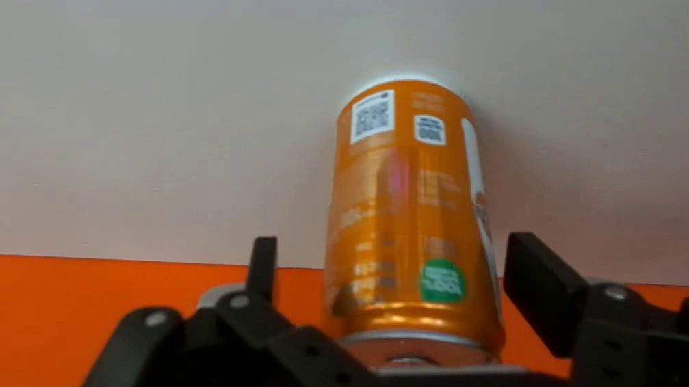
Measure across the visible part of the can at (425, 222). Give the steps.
Actual size ≈ 5.2 cm
Opposite edges: (327, 224), (488, 222)
Size in the image = √((488 − 327)² + (224 − 222)²) = 161 px
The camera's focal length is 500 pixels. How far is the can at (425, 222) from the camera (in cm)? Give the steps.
Depth = focal length × actual size / size in the image = 500 × 5.2 / 161 = 16.1 cm
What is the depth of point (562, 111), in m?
0.20
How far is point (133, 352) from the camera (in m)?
0.10
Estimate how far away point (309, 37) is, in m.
0.18
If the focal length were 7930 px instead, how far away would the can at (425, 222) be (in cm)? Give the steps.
Depth = focal length × actual size / size in the image = 7930 × 5.2 / 161 = 256.1 cm
